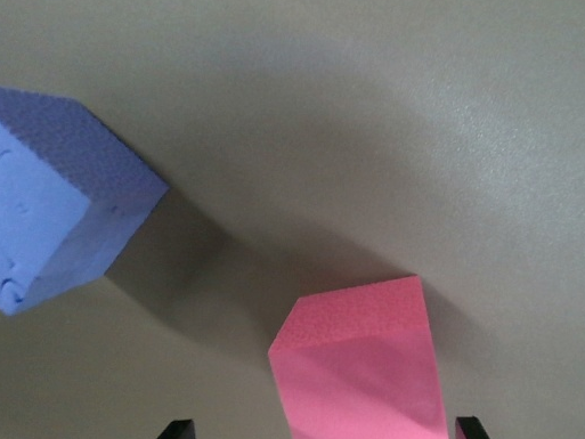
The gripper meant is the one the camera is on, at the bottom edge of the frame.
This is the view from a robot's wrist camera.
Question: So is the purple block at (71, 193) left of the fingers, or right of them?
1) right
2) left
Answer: 2)

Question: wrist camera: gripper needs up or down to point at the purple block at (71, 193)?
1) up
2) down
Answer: 1)

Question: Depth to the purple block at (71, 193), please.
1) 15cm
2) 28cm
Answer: 1)

